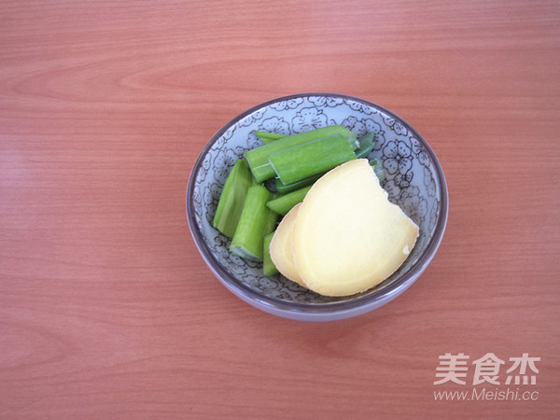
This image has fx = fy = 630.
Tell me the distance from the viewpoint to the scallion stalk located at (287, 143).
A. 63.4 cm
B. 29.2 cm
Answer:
B. 29.2 cm
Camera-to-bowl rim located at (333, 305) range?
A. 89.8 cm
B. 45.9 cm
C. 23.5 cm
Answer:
C. 23.5 cm
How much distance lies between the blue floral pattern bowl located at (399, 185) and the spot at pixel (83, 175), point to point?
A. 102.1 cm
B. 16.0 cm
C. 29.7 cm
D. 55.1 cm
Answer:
B. 16.0 cm
